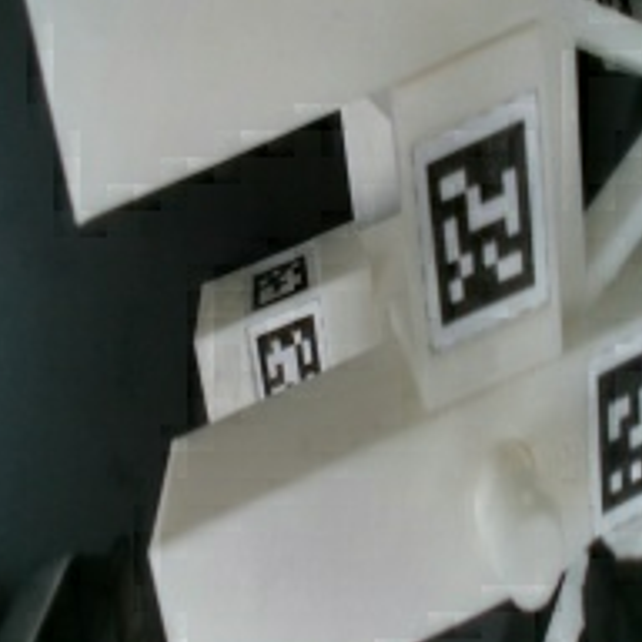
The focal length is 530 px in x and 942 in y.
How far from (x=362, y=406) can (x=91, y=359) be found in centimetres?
13.1

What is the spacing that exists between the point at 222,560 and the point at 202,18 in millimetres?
60

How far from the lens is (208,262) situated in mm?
203

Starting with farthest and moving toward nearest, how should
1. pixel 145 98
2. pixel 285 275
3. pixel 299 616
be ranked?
pixel 285 275
pixel 299 616
pixel 145 98

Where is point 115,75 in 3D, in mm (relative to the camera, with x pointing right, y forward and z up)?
(-35, 92, 24)

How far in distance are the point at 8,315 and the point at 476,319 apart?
175 millimetres

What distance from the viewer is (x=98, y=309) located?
0.666ft

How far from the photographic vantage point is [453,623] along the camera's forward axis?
0.119 metres

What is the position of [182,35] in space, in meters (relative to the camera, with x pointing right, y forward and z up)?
(-0.024, 0.092, 0.028)

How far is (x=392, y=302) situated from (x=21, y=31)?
14.1 cm

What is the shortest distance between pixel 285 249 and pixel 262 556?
4.09 inches

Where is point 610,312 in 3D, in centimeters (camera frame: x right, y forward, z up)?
(6.3, 11.6, 0.1)

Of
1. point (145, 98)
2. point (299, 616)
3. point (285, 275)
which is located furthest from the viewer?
point (285, 275)

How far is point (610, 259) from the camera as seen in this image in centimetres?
11.8

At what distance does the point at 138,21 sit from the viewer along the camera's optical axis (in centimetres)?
9.1

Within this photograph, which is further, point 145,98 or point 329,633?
point 329,633

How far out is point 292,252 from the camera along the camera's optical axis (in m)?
0.202

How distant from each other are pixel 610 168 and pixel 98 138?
19.5cm

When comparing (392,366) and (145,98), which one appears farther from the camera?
(392,366)

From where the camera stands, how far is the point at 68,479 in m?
0.214

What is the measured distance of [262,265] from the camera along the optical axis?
202 mm

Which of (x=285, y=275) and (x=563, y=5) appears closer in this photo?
(x=563, y=5)

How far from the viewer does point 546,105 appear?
0.338ft
